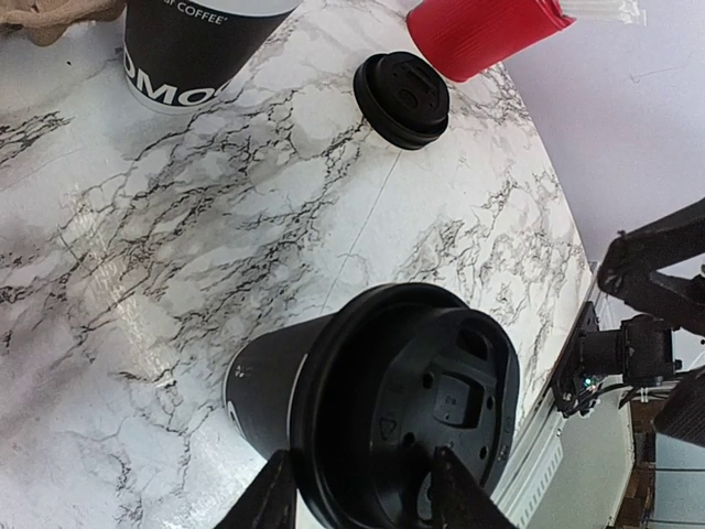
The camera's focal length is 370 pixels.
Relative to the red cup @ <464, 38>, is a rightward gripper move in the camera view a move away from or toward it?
toward
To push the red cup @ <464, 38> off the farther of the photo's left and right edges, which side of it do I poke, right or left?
right
